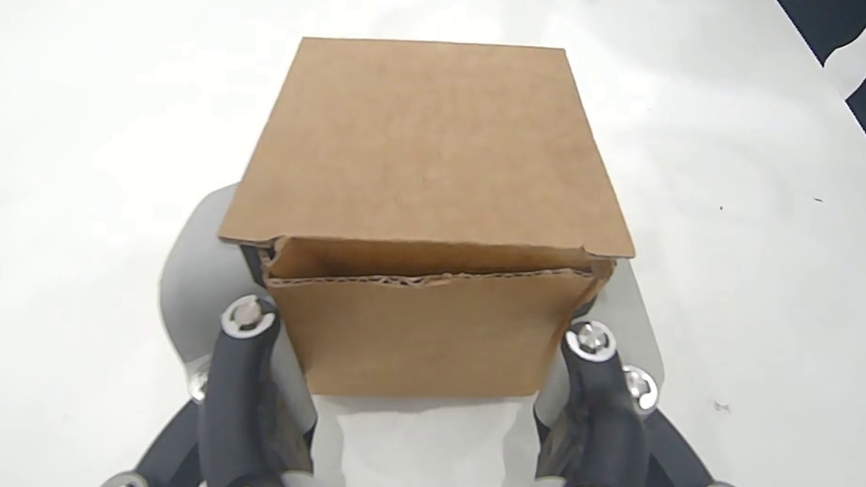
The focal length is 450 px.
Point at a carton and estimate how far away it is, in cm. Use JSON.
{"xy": [438, 137], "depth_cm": 11.5}
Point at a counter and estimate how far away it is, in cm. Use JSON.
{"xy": [22, 98], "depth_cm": 23.8}
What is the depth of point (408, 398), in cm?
15.7
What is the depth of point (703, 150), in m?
0.23
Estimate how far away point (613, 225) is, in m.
0.10
